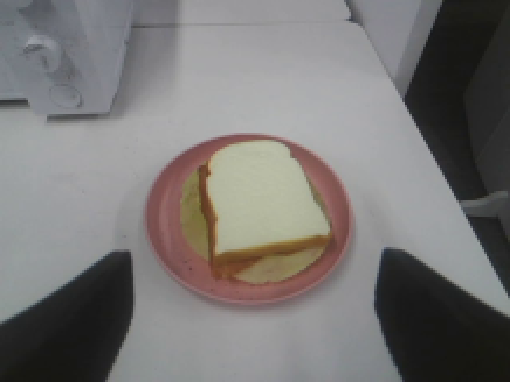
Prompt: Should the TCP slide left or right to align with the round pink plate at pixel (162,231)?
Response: left

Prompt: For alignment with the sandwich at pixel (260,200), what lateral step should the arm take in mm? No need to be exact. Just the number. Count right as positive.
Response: +10

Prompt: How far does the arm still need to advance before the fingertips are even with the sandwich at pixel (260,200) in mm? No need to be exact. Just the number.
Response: 241

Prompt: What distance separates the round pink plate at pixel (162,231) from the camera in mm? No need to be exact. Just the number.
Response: 397

